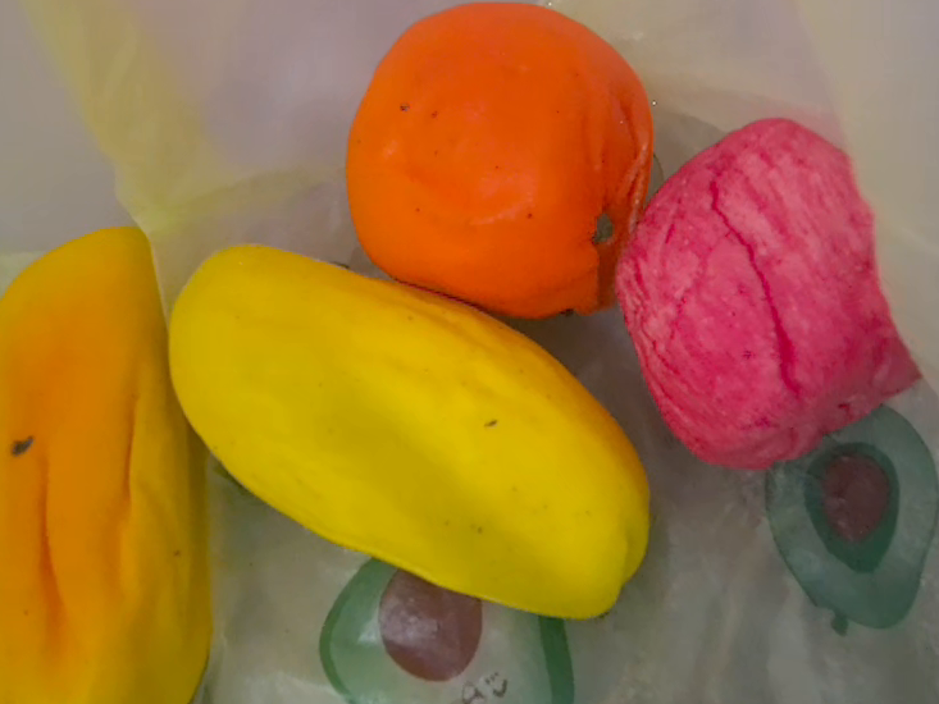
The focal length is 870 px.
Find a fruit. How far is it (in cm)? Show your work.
Position in the image: (404, 426)
Edge pixels: (169, 330), (650, 525)
Size in pixels = sqrt((650 - 169)^2 + (525 - 330)^2) = 519 px
Real size: about 11.6 cm
Depth = focal length * real size / size in pixels = 870 * 11.6 / 519 = 19.4 cm
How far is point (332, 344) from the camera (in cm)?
18.3
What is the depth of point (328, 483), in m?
0.185
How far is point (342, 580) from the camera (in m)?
0.215
